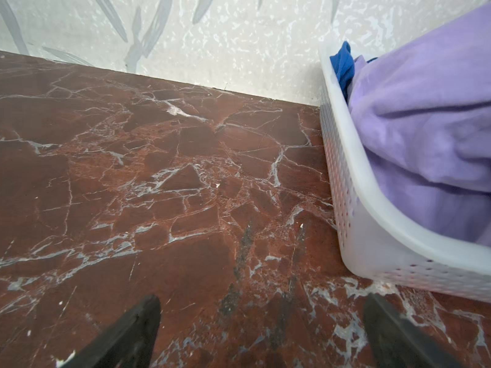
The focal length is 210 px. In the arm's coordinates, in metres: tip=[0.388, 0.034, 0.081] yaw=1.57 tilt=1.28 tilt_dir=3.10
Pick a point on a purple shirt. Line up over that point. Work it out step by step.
Purple shirt: at (450, 128)
Going straight down, the gripper lands at: (242, 343)
Gap right in the image ≈ 0.099 m
Gap up in the image ≈ 0.068 m
Image right, in the arm's axes = (cos(yaw), sin(yaw)) = (cos(1.57), sin(1.57)) = (0.001, 1.000)
Image up, in the arm's axes = (-sin(yaw), cos(yaw)) = (-1.000, 0.001)
Move = gap right * image right + gap up * image up = 0.099 * (0.001, 1.000) + 0.068 * (-1.000, 0.001) = (-0.068, 0.099) m
Goal = tip + move = (0.388, 0.034) + (-0.068, 0.099) = (0.320, 0.133) m
Length of the move = sqrt((-0.068)^2 + 0.099^2) = 0.120 m
Lined up to begin with (within 0.02 m)? 0.120 >= 0.02, so no
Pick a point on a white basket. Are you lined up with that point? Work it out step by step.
White basket: at (370, 243)
Going straight down, the gripper lands at: (242, 343)
Gap right in the image ≈ 0.077 m
Gap up in the image ≈ 0.041 m
Image right, in the arm's axes = (cos(yaw), sin(yaw)) = (cos(1.57), sin(1.57)) = (0.001, 1.000)
Image up, in the arm's axes = (-sin(yaw), cos(yaw)) = (-1.000, 0.001)
Move = gap right * image right + gap up * image up = 0.077 * (0.001, 1.000) + 0.041 * (-1.000, 0.001) = (-0.041, 0.077) m
Goal = tip + move = (0.388, 0.034) + (-0.041, 0.077) = (0.347, 0.111) m
Length of the move = sqrt((-0.041)^2 + 0.077^2) = 0.087 m
Lined up (within 0.02 m)? 0.087 >= 0.02, so no
